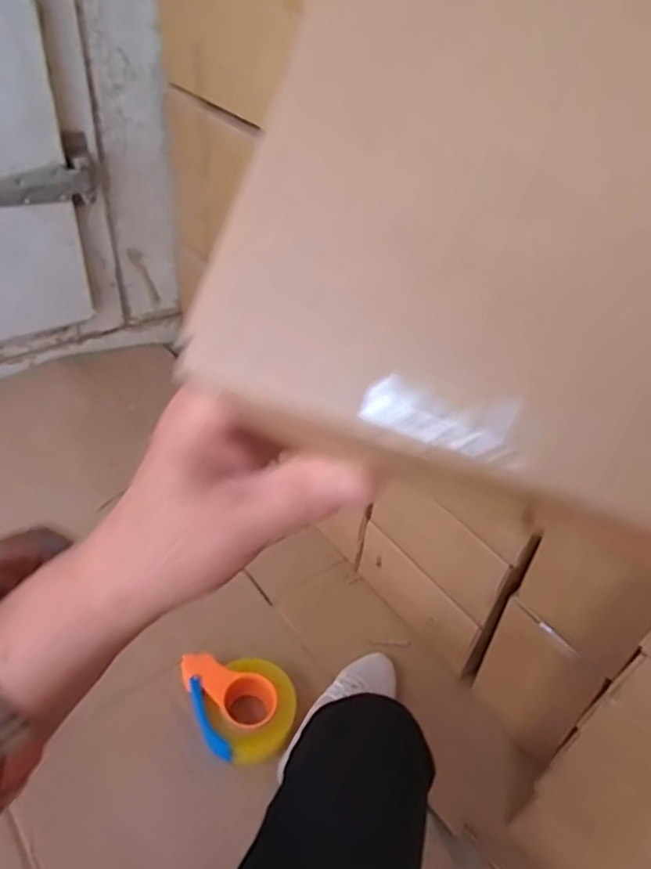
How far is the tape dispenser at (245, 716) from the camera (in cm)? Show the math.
Edge pixels: (188, 697), (296, 697)
True size ≈ 15.9 cm
Size in pixels = 296 - 188 = 108 px
Focal length ≈ 600 px
Depth = focal length × true size / size in pixels = 600 × 15.9 / 108 = 88.3 cm
